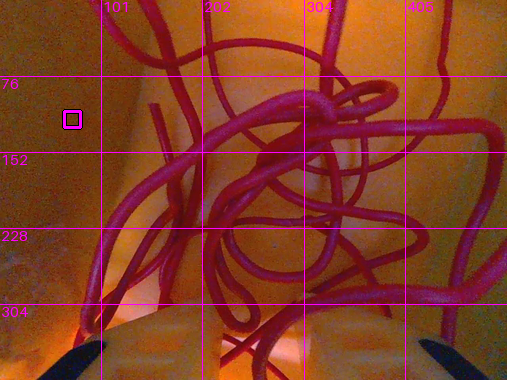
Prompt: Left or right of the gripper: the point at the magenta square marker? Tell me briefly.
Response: Should be left.

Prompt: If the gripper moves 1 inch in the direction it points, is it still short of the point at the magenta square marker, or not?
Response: no

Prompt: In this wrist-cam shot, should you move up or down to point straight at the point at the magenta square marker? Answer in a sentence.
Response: That's a move up.

